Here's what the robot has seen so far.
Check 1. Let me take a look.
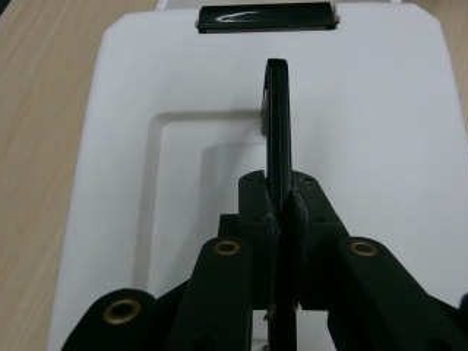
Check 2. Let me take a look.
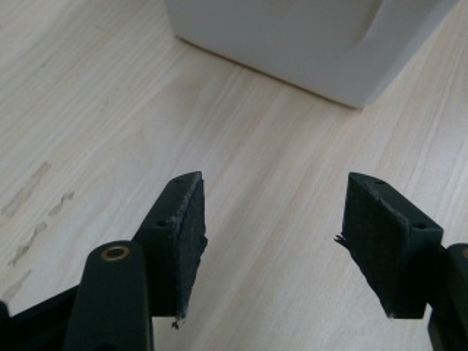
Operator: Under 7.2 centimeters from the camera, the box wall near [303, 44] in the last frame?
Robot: No
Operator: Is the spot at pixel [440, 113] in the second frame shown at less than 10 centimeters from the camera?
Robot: No
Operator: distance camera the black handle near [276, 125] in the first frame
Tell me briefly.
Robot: About 10.7 centimeters.
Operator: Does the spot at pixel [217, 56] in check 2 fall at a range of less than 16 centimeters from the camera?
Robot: No
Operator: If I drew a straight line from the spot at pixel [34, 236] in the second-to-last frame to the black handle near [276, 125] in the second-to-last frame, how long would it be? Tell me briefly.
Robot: About 34.3 centimeters, straight-line.
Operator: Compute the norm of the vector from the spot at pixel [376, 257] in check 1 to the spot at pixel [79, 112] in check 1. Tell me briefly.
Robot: I'd say 39.6 centimeters.
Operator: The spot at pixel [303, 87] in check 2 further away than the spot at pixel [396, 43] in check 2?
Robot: Yes
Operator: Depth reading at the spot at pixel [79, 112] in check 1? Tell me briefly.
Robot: Approximately 38.6 centimeters.
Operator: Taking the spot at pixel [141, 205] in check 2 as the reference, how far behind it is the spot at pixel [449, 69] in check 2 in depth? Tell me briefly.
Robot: Approximately 3.2 centimeters.
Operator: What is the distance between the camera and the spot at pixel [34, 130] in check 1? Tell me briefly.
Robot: I'd say 38.7 centimeters.
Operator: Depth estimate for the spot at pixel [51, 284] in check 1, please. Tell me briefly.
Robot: Its depth is about 33.2 centimeters.
